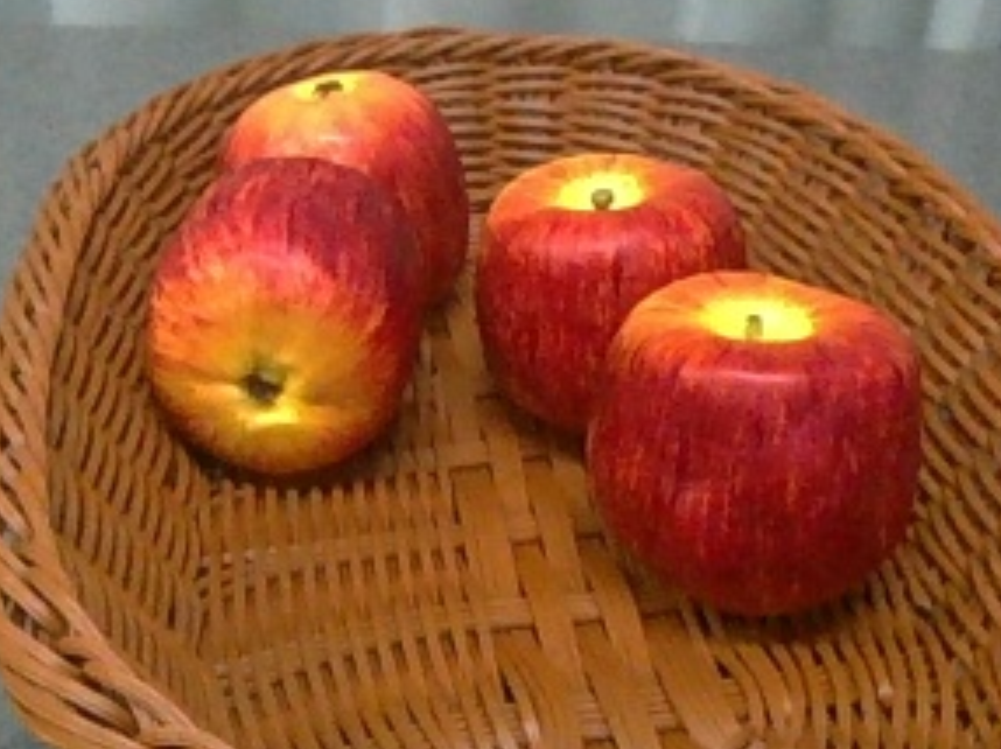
- Is the apple at pixel <754, 435>'s width under 1.3 inches? (Y/N)
- N
- Give the depth of the apple at pixel <754, 435> relative to the camera. Measure in inches. Tell me briefly.
- Looks like 10.7 inches.
